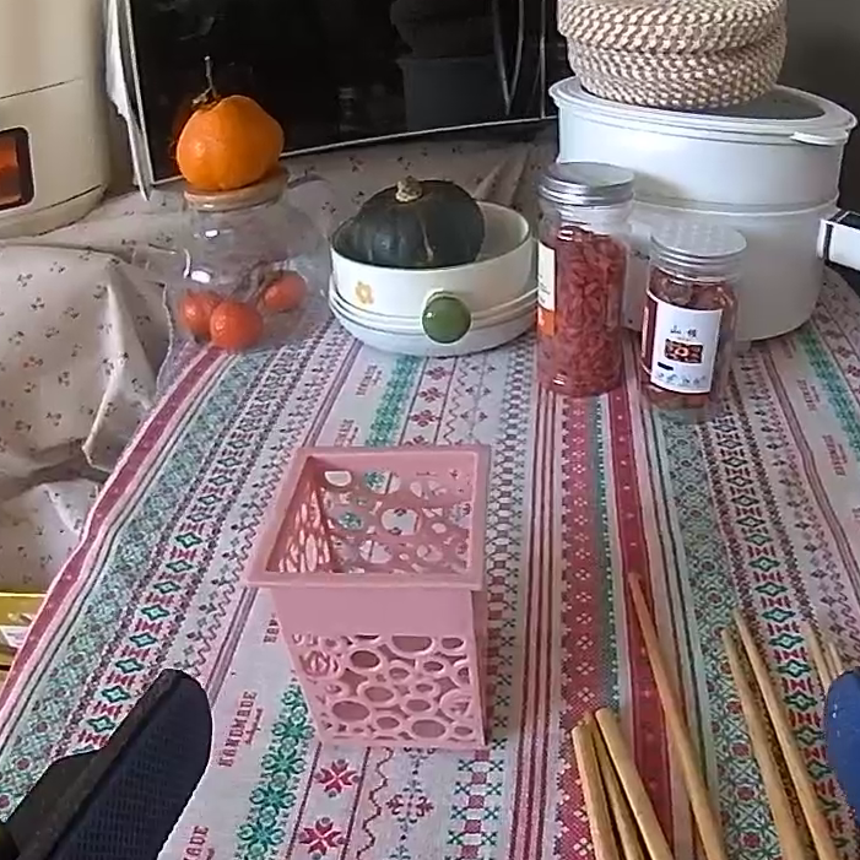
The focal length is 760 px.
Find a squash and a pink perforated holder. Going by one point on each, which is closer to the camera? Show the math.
Squash: pixel (430, 223), depth ≈ 52.0 cm
Pink perforated holder: pixel (361, 639), depth ≈ 25.5 cm
Compare the depths: 25.5 < 52.0
Closer to the camera: pink perforated holder
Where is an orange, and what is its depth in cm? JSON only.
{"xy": [231, 329], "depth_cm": 55.7}
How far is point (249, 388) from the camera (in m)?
0.524
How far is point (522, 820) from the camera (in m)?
0.268
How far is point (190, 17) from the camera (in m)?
0.499
